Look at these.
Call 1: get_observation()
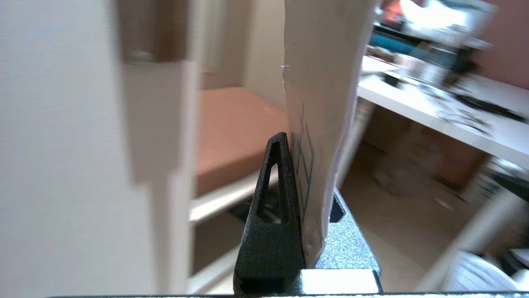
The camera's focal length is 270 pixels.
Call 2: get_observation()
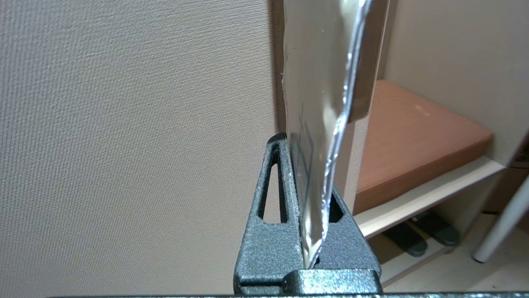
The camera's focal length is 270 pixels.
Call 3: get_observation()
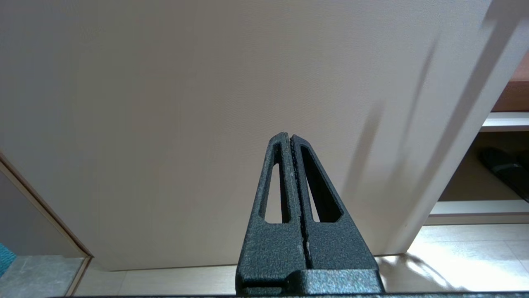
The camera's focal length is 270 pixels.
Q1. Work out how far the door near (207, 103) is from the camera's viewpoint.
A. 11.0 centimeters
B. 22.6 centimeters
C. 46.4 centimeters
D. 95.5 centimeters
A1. C

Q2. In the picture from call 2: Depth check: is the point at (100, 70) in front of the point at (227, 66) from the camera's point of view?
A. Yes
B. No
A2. A

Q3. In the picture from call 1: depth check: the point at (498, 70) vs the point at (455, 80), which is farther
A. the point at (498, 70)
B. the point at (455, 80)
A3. A

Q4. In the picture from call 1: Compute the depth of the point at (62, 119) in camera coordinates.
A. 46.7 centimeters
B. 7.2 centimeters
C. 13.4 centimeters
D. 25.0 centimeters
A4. D

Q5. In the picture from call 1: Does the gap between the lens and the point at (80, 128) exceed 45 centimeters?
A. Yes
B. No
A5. B

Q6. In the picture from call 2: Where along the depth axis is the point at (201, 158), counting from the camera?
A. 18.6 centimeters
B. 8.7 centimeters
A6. A

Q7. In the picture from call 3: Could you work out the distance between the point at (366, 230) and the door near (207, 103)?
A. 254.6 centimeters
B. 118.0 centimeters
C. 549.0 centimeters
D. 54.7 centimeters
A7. D

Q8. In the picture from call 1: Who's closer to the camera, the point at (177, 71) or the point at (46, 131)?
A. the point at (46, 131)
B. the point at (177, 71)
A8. A

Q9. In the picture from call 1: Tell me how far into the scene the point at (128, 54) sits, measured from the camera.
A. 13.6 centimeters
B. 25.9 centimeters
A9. B

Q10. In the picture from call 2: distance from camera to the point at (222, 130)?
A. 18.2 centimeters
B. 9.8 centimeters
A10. A

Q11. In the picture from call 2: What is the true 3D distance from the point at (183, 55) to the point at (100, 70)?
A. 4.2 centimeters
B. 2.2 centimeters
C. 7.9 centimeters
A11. A

